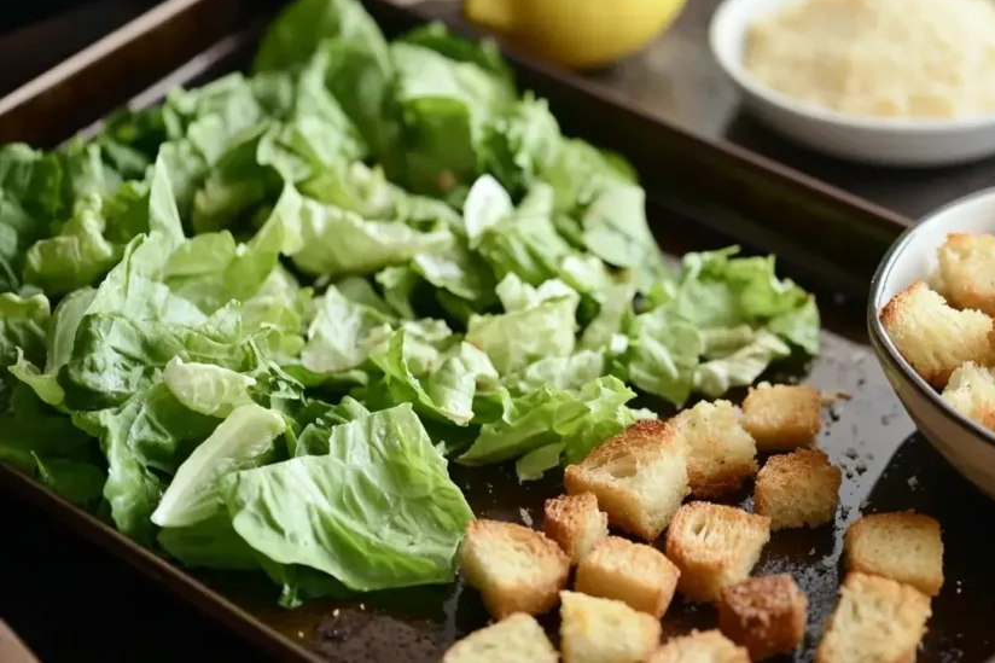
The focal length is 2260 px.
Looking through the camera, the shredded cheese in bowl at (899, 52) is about 72 cm away.
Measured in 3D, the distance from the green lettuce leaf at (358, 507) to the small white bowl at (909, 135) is 22 cm.
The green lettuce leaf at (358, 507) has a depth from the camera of 58 cm.
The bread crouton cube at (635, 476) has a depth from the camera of 58 cm.
